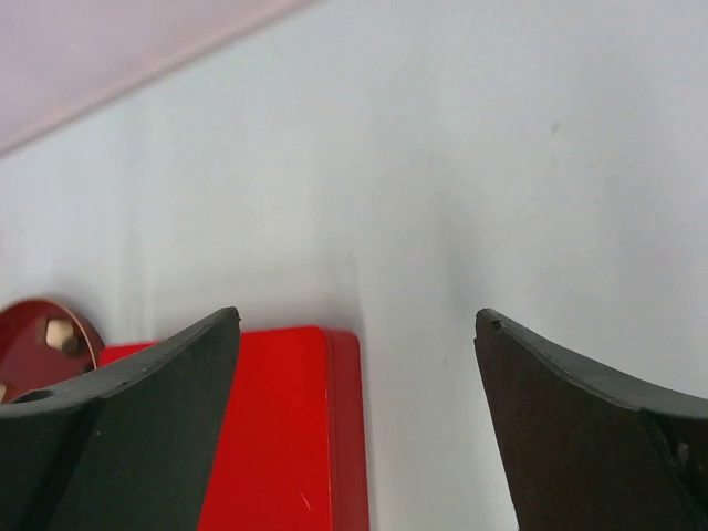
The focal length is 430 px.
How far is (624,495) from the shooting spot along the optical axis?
0.220 ft

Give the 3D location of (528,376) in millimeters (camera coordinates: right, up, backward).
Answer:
(40, -26, -102)

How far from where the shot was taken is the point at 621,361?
0.991 feet

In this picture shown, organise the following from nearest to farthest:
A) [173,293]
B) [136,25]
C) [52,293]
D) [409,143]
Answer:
[409,143]
[173,293]
[136,25]
[52,293]

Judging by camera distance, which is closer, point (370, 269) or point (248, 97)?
point (370, 269)

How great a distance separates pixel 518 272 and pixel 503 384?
24.0 cm

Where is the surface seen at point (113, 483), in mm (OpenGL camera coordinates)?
(-43, -38, -74)

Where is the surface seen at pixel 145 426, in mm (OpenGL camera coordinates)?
(-42, -31, -85)

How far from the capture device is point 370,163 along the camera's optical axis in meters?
0.41

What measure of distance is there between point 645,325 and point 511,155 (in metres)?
0.17

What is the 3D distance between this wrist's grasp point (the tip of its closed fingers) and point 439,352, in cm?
22.1

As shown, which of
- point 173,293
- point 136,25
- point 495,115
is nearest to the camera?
point 495,115

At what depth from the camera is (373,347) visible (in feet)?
1.24

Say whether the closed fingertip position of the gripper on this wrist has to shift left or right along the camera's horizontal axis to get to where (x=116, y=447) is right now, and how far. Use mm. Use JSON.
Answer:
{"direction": "left", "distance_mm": 42}

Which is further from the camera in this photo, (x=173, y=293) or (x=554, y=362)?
(x=173, y=293)

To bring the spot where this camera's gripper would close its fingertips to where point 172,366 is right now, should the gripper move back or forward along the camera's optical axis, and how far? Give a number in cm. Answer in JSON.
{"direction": "back", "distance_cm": 5.2}

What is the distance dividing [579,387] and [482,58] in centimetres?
38.3

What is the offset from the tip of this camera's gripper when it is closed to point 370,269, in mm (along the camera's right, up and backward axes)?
(11, 16, -243)

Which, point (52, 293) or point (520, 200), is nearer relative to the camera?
point (520, 200)

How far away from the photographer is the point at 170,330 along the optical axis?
1.546 ft

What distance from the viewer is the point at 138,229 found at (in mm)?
523

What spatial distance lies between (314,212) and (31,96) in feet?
1.61

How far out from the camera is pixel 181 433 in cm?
10.2

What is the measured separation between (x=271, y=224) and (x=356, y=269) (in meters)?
0.11

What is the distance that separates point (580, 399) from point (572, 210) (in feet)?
0.96

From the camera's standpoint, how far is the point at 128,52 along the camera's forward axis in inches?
21.63

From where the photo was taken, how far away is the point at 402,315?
37.2cm
